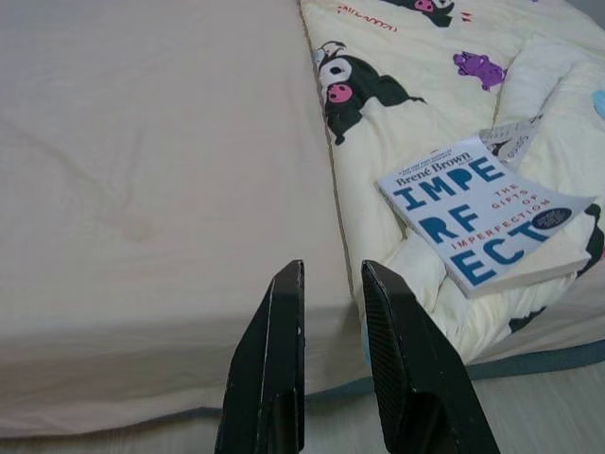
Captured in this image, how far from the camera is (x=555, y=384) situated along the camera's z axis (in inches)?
34.14

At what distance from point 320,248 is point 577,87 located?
464 mm

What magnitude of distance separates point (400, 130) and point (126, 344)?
473 mm

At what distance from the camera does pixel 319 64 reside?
2.306 ft

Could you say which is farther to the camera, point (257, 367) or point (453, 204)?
point (453, 204)

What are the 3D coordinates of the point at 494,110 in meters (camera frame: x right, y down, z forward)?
(0.322, -0.188, 0.643)

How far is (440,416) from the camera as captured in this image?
0.066 meters

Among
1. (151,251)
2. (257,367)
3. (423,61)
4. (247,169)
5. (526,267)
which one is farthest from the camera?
(423,61)

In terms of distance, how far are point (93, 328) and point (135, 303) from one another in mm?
52

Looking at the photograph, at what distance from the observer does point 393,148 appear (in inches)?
21.92

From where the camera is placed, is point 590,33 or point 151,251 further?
point 590,33

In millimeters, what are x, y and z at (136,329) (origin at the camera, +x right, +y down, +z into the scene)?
(-190, 122, 433)

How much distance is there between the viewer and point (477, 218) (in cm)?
42.9

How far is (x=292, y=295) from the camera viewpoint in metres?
0.090

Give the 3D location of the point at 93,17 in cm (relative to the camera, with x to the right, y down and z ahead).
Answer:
(-44.8, -43.4, 81.0)

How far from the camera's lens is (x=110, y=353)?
45.2 cm

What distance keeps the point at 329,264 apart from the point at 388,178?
0.141m

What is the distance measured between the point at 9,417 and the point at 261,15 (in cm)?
85.7

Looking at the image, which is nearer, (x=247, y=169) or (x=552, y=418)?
(x=247, y=169)

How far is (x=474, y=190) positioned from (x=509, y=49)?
476 millimetres

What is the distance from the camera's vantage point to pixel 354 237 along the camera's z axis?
47.2 cm

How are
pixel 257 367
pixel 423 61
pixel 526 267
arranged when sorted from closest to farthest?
pixel 257 367
pixel 526 267
pixel 423 61

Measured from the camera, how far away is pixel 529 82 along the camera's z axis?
0.637 m
